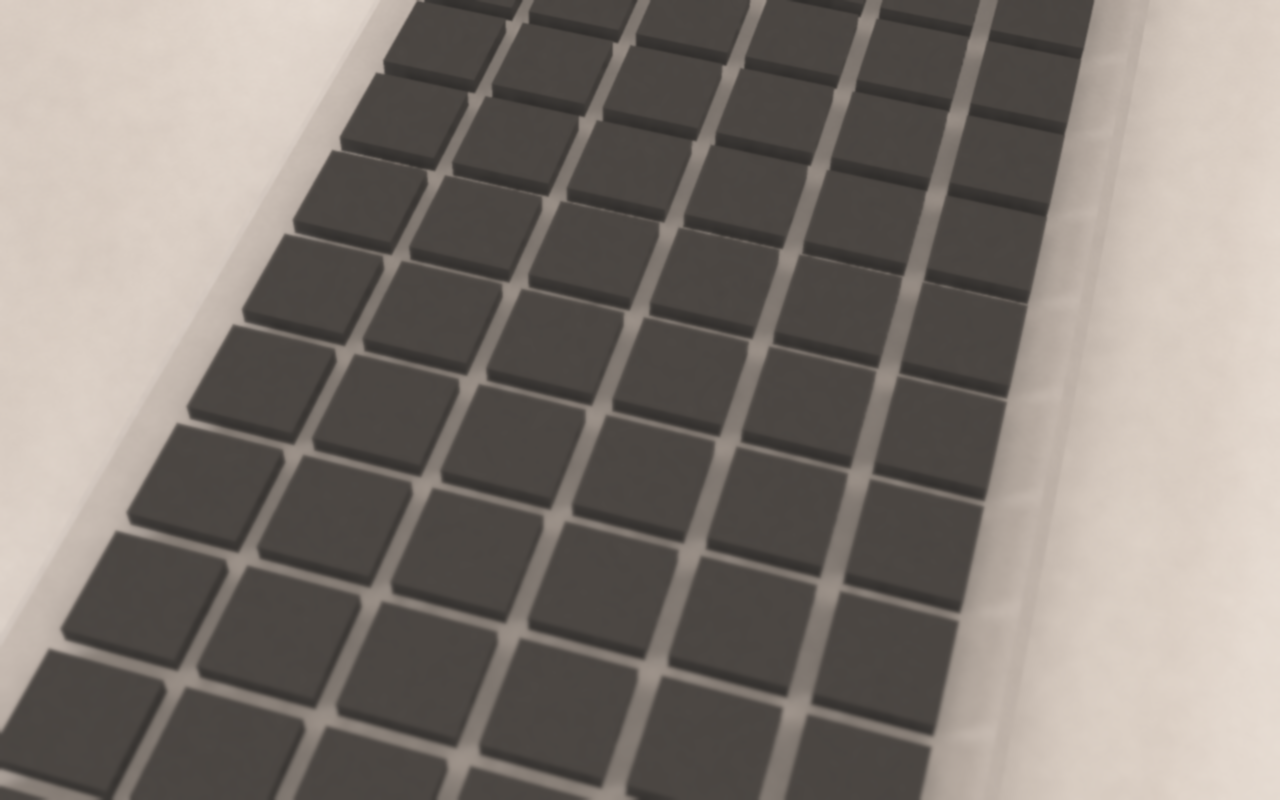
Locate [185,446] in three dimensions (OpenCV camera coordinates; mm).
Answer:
(-63, 6, 257)

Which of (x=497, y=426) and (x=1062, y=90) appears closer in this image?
(x=497, y=426)

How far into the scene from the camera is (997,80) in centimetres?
30.6

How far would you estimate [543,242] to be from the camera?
0.925 ft

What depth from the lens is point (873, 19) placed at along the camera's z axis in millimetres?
320

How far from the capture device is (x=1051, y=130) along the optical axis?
11.90 inches

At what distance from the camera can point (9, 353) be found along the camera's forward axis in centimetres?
28.9

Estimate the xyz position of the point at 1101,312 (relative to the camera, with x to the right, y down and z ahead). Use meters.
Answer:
(0.074, -0.014, 0.298)

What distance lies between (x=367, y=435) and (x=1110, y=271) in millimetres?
126

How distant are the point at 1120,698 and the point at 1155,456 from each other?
0.043m

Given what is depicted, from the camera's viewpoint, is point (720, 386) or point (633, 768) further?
point (720, 386)

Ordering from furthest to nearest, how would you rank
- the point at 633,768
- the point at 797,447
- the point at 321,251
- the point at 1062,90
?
the point at 1062,90
the point at 321,251
the point at 797,447
the point at 633,768

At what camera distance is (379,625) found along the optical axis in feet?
0.787

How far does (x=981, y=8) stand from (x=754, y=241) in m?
0.070

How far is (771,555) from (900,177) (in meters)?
0.076

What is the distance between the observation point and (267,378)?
0.265 m

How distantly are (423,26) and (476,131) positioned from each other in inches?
1.07

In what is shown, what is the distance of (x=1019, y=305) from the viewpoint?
0.904 feet

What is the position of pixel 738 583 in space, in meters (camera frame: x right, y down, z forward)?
(0.013, 0.024, 0.245)

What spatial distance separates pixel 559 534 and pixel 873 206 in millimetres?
76

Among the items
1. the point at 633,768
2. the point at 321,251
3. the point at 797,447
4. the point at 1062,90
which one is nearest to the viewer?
the point at 633,768

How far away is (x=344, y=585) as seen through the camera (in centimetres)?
24.7

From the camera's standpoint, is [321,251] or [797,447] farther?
[321,251]
